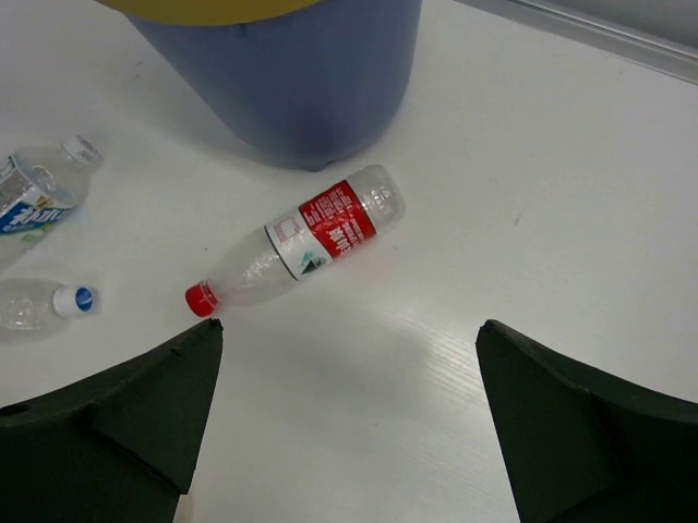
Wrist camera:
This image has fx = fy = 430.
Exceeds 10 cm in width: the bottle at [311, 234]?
No.
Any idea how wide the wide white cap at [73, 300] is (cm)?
4.4 cm.
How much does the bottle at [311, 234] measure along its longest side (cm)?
22.6 cm.
